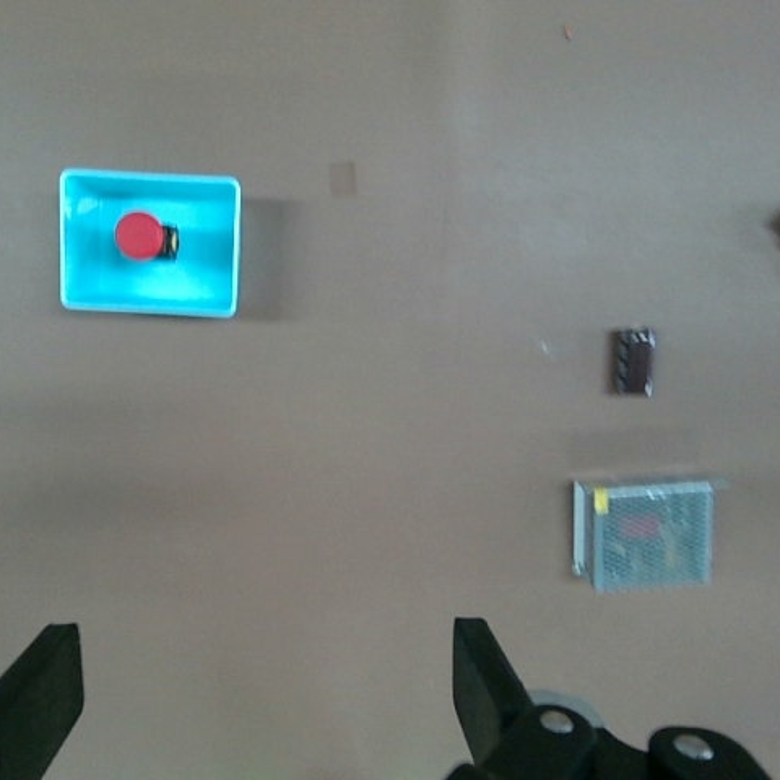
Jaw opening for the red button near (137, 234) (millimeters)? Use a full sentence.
The estimated width of the red button near (137, 234) is 38 millimeters.
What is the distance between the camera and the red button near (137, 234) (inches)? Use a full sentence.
The depth of the red button near (137, 234) is 19.8 inches.
